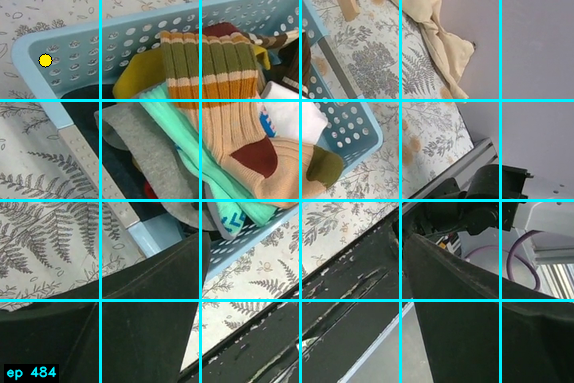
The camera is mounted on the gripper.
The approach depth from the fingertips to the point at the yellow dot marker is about 15 cm.
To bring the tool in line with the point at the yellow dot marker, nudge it left.
